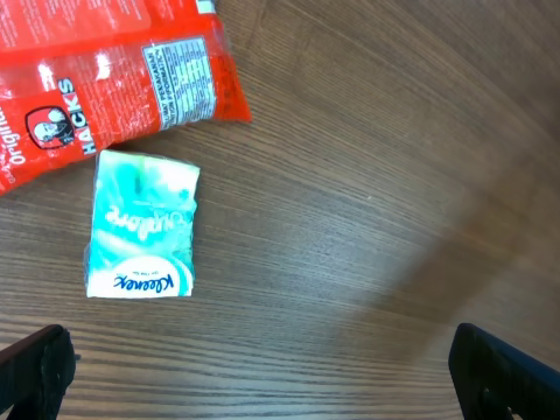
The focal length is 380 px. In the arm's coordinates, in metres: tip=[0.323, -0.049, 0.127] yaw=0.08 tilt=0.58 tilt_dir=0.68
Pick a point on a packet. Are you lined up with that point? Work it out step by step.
Packet: at (138, 254)
Going straight down, the gripper lands at: (156, 249)
Offset right in the picture: about -0.009 m
Offset up in the picture: about -0.002 m
Picture right, in the arm's axes = (cos(yaw), sin(yaw)) = (cos(0.08), sin(0.08)) = (0.997, 0.080)
Picture up, in the arm's axes = (-sin(yaw), cos(yaw)) = (-0.080, 0.997)
Move = offset right * picture right + offset up * picture up = -0.009 * (0.997, 0.080) + (-0.002) * (-0.080, 0.997) = (-0.009, -0.003) m
Target = tip + move = (0.323, -0.049) + (-0.009, -0.003) = (0.314, -0.052) m
Length of the move = sqrt((-0.009)^2 + (-0.003)^2) = 0.009 m
Lined up (within 0.02 m)? 0.009 < 0.02, so yes
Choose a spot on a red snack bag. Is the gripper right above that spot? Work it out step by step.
Red snack bag: at (72, 75)
Going straight down, the gripper lands at: (156, 249)
Offset right in the picture: about -0.035 m
Offset up in the picture: about 0.080 m
Picture right, in the arm's axes = (cos(yaw), sin(yaw)) = (cos(0.08), sin(0.08)) = (0.997, 0.080)
Picture up, in the arm's axes = (-sin(yaw), cos(yaw)) = (-0.080, 0.997)
Move = offset right * picture right + offset up * picture up = -0.035 * (0.997, 0.080) + 0.080 * (-0.080, 0.997) = (-0.041, 0.077) m
Target = tip + move = (0.323, -0.049) + (-0.041, 0.077) = (0.282, 0.028) m
Length of the move = sqrt((-0.041)^2 + 0.077^2) = 0.087 m
Lined up (within 0.02 m)? 0.087 >= 0.02, so no
